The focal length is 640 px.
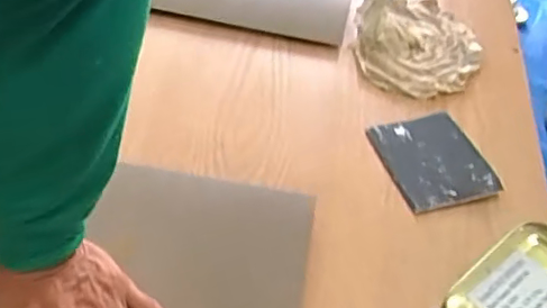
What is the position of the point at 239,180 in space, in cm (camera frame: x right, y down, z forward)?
(-3.5, 2.7, 65.7)

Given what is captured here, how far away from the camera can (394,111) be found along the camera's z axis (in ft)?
2.411

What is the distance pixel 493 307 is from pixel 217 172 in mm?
394

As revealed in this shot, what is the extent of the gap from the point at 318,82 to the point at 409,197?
0.652 ft

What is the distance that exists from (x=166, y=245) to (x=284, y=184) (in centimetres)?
13.3

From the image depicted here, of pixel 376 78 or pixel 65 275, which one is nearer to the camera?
pixel 65 275

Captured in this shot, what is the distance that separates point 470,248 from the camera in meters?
0.605

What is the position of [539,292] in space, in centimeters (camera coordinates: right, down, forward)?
(12.8, 6.7, 31.1)

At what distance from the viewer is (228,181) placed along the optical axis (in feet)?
2.154

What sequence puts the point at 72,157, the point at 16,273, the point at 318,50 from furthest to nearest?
the point at 318,50, the point at 16,273, the point at 72,157

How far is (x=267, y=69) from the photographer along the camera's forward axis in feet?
2.535

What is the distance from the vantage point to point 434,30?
0.821m

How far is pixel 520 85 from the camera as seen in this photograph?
791mm

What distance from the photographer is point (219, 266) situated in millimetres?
604

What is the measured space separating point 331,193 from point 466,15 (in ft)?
1.258

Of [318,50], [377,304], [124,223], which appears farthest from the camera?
[318,50]

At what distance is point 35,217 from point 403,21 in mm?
563

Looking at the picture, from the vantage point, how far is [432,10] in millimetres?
852

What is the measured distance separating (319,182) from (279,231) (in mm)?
75

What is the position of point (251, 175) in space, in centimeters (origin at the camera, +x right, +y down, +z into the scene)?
(-2.3, 2.3, 66.0)

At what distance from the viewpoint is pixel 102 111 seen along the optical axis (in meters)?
0.400

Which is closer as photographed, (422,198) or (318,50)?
(422,198)

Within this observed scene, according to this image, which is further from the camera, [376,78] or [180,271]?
[376,78]
